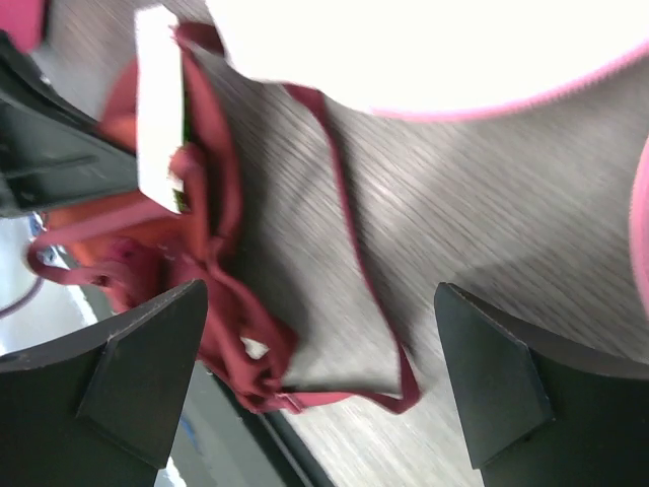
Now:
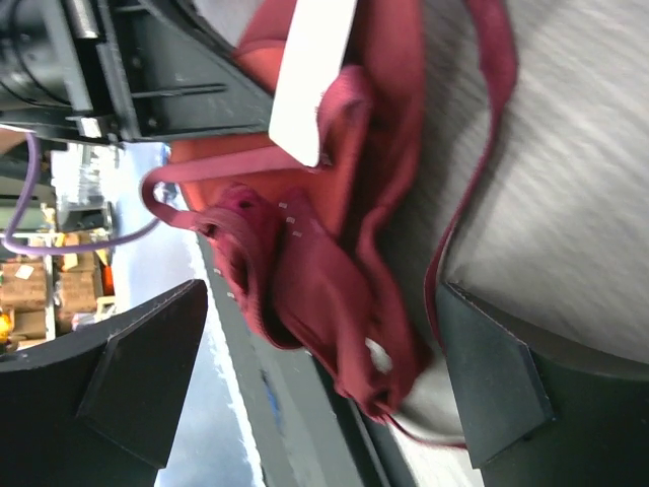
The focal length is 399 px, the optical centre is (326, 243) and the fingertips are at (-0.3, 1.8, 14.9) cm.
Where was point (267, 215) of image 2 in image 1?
[147, 259]
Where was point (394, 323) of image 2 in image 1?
[259, 318]
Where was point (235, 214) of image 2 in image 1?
[121, 263]
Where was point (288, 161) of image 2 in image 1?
[161, 211]
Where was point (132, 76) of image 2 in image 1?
[2, 160]
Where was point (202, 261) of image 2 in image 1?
[94, 314]
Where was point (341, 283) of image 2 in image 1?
[212, 299]
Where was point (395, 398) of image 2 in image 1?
[277, 372]
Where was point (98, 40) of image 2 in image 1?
out of view
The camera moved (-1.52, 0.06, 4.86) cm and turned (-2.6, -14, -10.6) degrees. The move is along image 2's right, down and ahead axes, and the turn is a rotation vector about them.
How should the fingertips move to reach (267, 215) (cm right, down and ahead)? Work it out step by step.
Same point in image 1: (147, 259)
Lens distortion: too large to triangulate
Estimated depth ≈ 16.3 cm
Right of the camera = (x - centre x) * depth / focal length = (267 - 326) * 16.3 / 399 = -2.4 cm
Down from the camera = (y - centre y) * depth / focal length = (215 - 243) * 16.3 / 399 = -1.1 cm
From the fingertips = (right, down, depth) - fingertips = (-2.4, -1.1, 16.3) - (-0.3, 1.8, 14.9) = (-2.1, -2.9, 1.4) cm
Would closing now pinch that exact spot? no
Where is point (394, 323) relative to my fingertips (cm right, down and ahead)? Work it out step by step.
Same point in image 1: (259, 318)
Lens distortion: small
Without the rotation = (259, 318) rotated by (2.6, 14, 10.6) degrees = (346, 294)
Shift in x = 346 - 394 = -48 px
Pixels from centre = 346 - 326 = 20 px
Depth = (focal length * move right - pixels from centre * move ahead) / shift = (399 * (-1.52) - 20 * 4.86) / (-48) = (-606.48 - 97.2) / (-48) = -703.68 / (-48) = 14.7 cm
Right of the camera = (x - centre x) * depth / focal length = (394 - 326) * 14.7 / 399 = 2.5 cm
Down from the camera = (y - centre y) * depth / focal length = (323 - 243) * 14.7 / 399 = 2.9 cm
From the fingertips = (right, down, depth) - fingertips = (2.5, 2.9, 14.7) - (-0.3, 1.8, 14.9) = (2.8, 1.1, -0.2) cm
Would closing now pinch that exact spot? maybe
